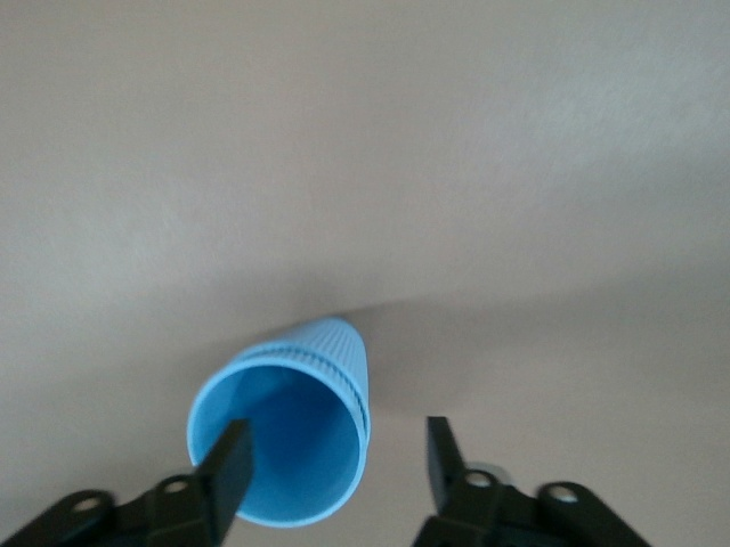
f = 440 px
### Tell me the distance between the surface at (436, 221) and the surface at (613, 456). Report lengths in millimetres.
Approx. 212 millimetres

### what depth is the surface at (83, 292) at
Report lengths in millimetres.
Approx. 349 millimetres

### Please determine how far apart the surface at (83, 292) and the surface at (286, 241) are. Report lengths in millimetres.
Approx. 174 millimetres

### Tell me how far into the scene the surface at (78, 425) sits, measured from the camera. Report lengths in millimetres.
Approx. 368 millimetres

### How far away does the surface at (286, 241) sit from the point where this was shot, in millimetres?
Approx. 321 millimetres

